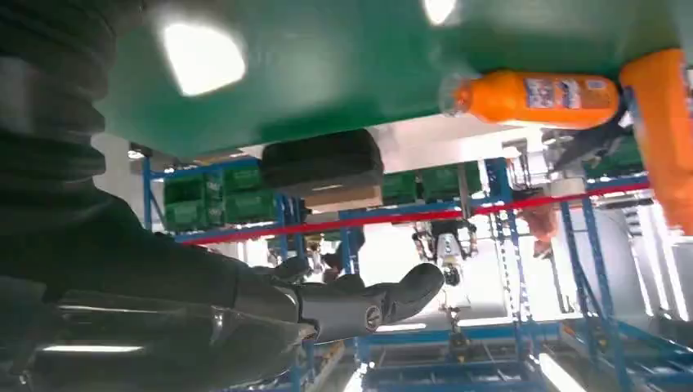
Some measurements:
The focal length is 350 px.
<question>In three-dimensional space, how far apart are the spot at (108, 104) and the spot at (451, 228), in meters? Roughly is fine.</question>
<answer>About 4.12 m.</answer>
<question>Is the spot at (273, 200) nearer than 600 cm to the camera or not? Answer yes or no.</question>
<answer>Yes.</answer>
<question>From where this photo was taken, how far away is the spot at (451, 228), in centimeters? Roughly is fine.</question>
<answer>About 425 cm.</answer>
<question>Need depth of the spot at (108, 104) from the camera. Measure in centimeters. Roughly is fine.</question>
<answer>About 48 cm.</answer>
